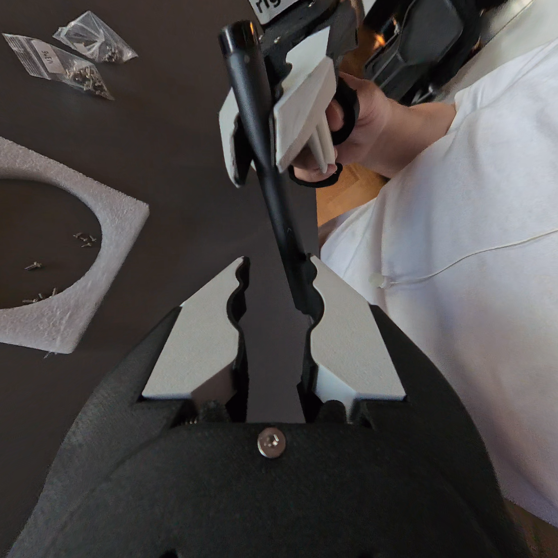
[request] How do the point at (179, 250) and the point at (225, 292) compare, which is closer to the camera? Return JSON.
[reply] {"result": "point at (225, 292)"}
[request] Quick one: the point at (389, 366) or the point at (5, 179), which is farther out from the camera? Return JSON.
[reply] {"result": "point at (5, 179)"}
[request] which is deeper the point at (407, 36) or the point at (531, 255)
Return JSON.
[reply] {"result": "point at (407, 36)"}
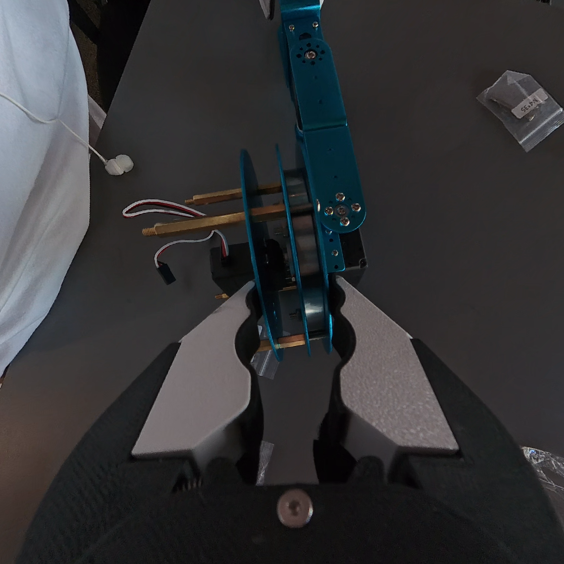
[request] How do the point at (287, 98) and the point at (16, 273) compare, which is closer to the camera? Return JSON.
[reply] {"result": "point at (16, 273)"}
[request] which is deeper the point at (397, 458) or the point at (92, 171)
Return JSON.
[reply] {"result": "point at (92, 171)"}
